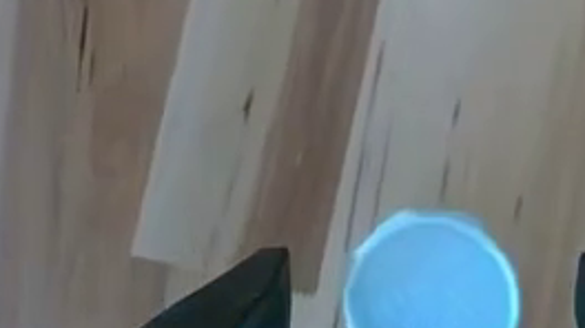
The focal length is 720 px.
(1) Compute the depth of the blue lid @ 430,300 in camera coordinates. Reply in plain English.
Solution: The camera is separated from the blue lid @ 430,300 by 107 mm.
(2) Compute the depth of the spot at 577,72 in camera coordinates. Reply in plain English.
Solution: The camera is separated from the spot at 577,72 by 169 mm.
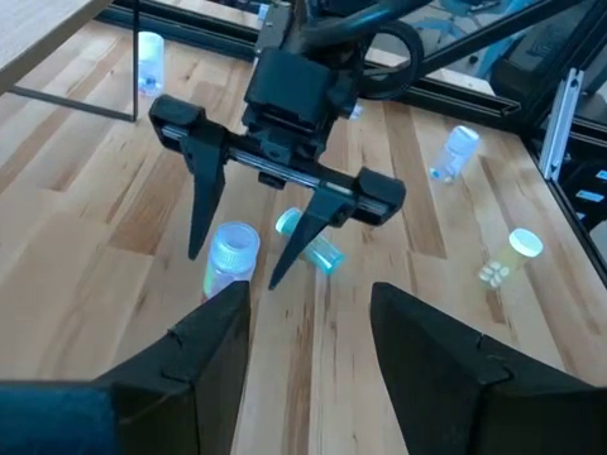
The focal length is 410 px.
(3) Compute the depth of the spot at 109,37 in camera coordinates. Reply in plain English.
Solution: The camera is separated from the spot at 109,37 by 532 mm.
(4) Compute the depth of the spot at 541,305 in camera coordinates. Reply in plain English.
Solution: The camera is separated from the spot at 541,305 by 401 mm.
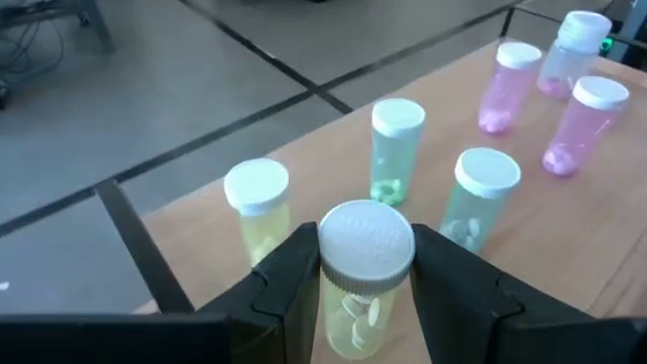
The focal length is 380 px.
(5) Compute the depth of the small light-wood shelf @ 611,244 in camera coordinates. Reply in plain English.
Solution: The camera is separated from the small light-wood shelf @ 611,244 by 202 mm.
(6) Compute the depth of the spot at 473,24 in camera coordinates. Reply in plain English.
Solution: The camera is separated from the spot at 473,24 by 2809 mm.
